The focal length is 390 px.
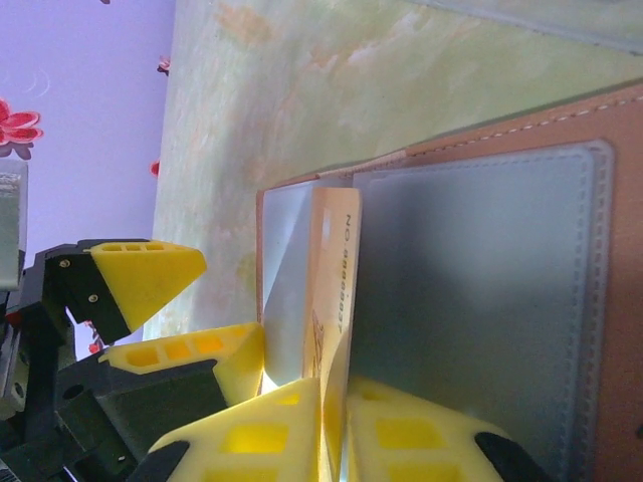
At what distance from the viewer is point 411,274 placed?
102mm

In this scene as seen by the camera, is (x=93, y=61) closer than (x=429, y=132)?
No

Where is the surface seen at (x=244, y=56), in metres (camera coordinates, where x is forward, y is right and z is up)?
(0.256, -0.052, 0.122)

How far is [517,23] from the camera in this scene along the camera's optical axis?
0.082 metres

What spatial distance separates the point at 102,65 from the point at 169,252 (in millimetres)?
540

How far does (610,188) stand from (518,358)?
0.113 feet

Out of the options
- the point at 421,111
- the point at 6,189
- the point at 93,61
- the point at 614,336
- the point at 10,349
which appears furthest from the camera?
the point at 93,61

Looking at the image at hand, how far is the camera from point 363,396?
79 millimetres

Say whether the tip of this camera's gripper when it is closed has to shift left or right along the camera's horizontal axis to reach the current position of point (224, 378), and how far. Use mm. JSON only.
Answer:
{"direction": "left", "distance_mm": 37}

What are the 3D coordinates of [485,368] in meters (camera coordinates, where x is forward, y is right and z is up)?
(0.081, 0.033, -0.026)

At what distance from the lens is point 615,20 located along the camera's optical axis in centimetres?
6.6

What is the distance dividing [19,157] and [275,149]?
1.856 ft

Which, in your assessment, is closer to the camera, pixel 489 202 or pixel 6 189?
pixel 489 202

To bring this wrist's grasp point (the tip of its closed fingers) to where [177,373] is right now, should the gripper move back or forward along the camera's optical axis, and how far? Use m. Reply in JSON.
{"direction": "forward", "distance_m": 0.037}

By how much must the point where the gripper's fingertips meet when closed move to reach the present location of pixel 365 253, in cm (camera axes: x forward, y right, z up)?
(2.7, 1.1, 3.3)

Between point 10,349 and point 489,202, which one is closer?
point 489,202

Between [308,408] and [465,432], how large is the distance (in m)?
0.028

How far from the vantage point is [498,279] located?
0.263ft

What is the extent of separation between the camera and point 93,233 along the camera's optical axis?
614mm

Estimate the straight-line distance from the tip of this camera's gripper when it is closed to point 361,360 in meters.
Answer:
0.027

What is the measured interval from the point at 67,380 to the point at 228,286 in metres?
0.119

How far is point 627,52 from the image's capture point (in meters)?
0.064

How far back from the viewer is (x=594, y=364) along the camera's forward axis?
6.4 centimetres

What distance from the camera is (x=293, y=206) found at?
0.147 metres

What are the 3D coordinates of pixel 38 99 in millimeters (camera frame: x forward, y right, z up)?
(574, -424, 211)

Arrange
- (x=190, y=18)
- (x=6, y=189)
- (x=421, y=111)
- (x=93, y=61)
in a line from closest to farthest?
(x=421, y=111) < (x=6, y=189) < (x=190, y=18) < (x=93, y=61)

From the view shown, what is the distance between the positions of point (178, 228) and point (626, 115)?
39.5 cm
